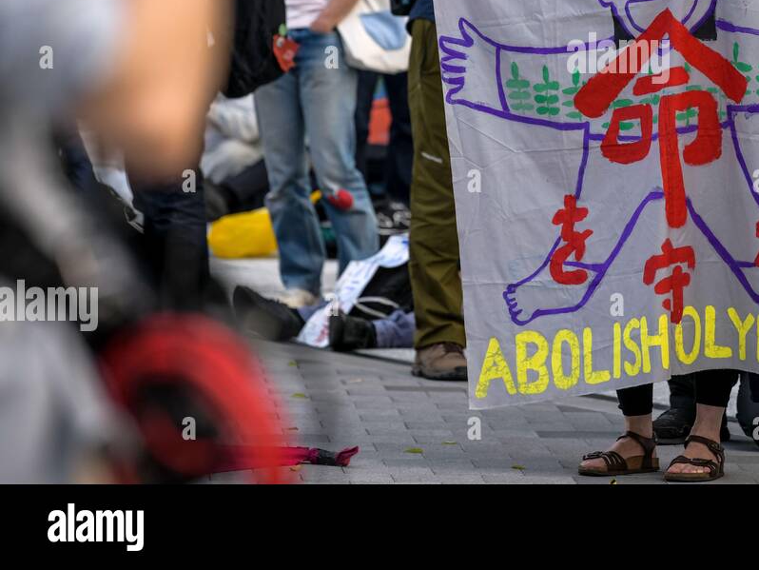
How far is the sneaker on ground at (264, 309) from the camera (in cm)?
1456.2
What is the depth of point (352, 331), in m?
14.992
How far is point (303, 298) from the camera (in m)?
16.203
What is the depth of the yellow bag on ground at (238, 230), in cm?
1971.9
